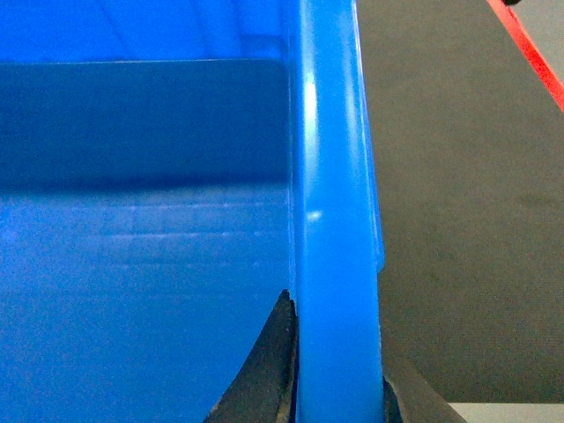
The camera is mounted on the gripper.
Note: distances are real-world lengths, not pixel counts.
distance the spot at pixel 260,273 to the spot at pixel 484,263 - 10.0 inches
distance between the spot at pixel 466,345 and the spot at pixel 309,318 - 12.0 inches
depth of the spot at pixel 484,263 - 14.1 inches
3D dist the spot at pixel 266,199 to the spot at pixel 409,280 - 7.2 inches
